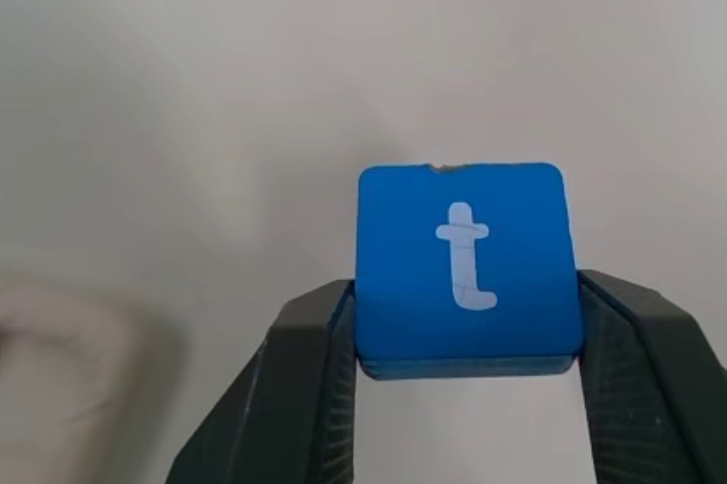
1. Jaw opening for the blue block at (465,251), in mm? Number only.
31
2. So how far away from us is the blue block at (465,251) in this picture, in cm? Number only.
9.9
